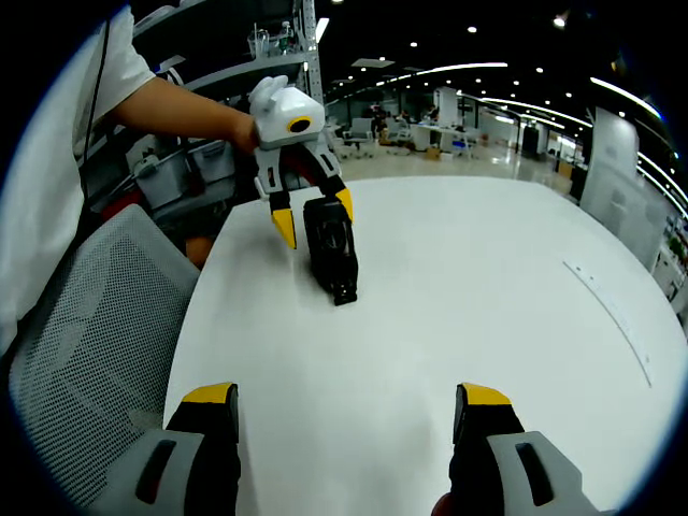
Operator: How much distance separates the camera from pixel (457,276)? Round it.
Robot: Around 26 cm.
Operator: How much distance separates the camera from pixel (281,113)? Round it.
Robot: Around 19 cm.
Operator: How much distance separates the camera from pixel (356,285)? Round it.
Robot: Around 25 cm.
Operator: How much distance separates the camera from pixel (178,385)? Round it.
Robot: Around 16 cm.
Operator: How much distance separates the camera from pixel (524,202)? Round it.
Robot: Around 46 cm.
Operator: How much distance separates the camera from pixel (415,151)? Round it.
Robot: Around 416 cm.
